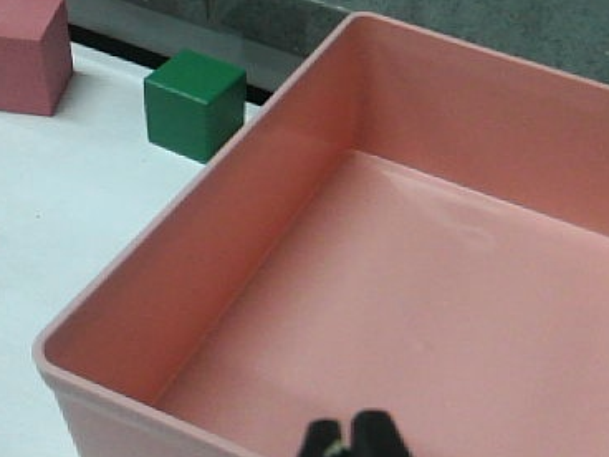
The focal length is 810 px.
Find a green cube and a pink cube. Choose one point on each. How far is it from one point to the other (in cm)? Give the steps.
Green cube: at (194, 93), depth ≈ 51.6 cm
Pink cube: at (7, 35), depth ≈ 51.8 cm
Offset across the image ≈ 12.3 cm
Depth offset = 51.8 − 51.6 = 0.2 cm
Distance = √(offset across the image² + depth offset²) = √(12.3² + 0.2²) = 12.3 cm
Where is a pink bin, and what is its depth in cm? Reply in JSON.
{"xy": [459, 237], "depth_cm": 51.7}
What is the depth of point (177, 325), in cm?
39.8
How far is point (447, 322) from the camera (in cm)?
46.3
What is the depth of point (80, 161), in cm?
53.1
